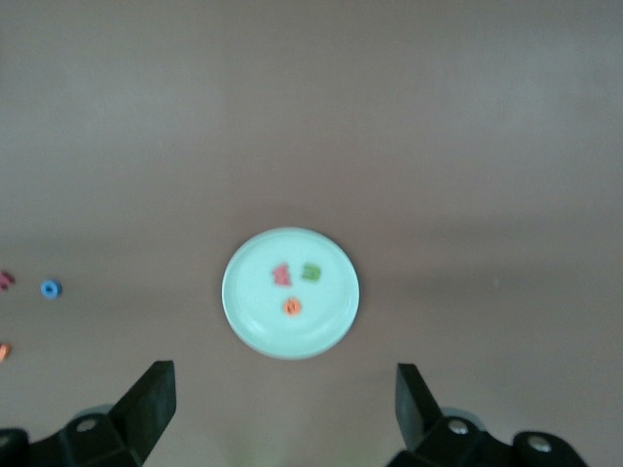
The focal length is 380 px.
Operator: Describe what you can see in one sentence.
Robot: A mint-coloured plate holding small pink, green and orange pieces sits on a plain grey-brown surface, with a few more small colourful pieces off to the left and two black gripper fingers at the bottom.
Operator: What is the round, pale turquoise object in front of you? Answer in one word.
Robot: Plate
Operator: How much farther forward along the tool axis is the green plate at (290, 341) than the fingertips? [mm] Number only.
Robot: 404
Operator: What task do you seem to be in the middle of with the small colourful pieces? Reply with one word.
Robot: Gathering
